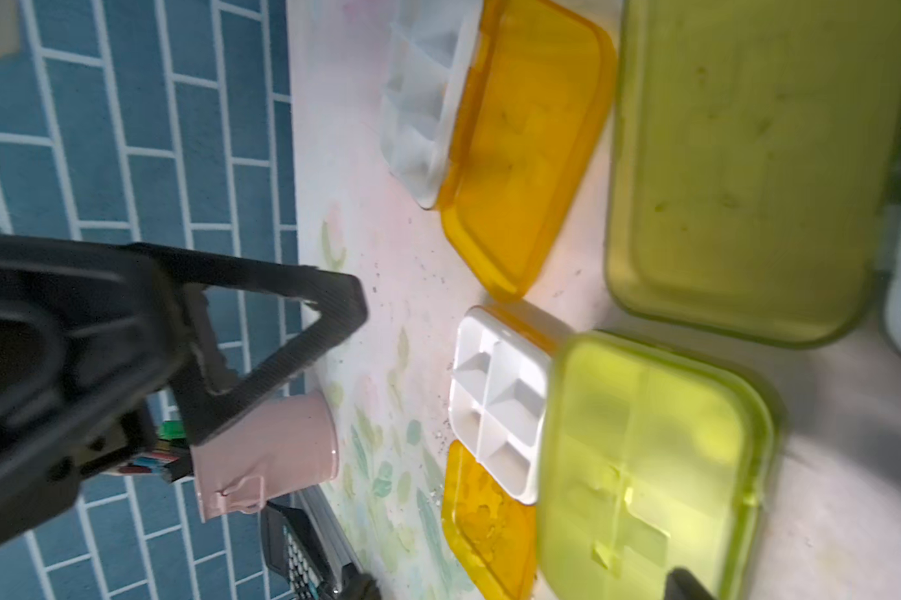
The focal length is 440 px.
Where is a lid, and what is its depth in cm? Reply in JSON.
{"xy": [657, 430], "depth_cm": 12.6}
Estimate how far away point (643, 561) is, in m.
0.14
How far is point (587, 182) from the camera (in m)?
0.16
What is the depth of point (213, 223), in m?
0.46
